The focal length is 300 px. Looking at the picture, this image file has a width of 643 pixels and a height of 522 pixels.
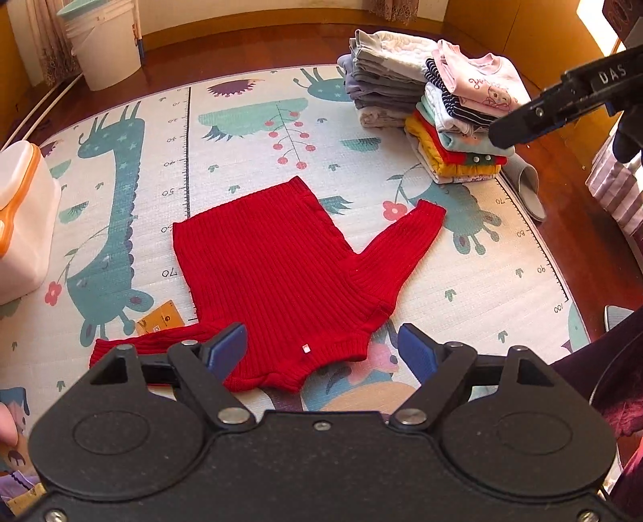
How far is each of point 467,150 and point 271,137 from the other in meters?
0.460

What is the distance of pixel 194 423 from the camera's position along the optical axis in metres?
0.053

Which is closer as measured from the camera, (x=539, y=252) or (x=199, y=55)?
(x=539, y=252)

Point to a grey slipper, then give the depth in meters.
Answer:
[527,185], 0.690 meters

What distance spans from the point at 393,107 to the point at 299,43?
723 millimetres

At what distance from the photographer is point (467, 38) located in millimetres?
1220

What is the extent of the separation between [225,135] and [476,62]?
63.9 centimetres

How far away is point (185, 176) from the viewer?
0.610 meters

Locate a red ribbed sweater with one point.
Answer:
(277,273)

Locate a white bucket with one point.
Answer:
(105, 44)

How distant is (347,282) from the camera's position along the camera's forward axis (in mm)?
492

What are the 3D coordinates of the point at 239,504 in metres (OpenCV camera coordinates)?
(-0.014, 0.040, 0.035)

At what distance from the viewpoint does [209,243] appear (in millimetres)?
517

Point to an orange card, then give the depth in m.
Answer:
(161,317), 0.449 m

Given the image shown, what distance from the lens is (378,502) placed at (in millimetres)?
36

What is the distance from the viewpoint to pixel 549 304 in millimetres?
515

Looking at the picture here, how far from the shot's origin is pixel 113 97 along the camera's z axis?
2.689 ft

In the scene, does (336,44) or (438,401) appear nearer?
(438,401)

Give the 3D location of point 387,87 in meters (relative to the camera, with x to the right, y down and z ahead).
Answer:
(0.155, -0.415, 0.627)

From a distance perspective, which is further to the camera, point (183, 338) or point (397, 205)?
point (397, 205)

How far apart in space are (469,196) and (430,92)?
0.259 meters

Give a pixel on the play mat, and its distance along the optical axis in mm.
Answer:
[281, 133], 699 mm
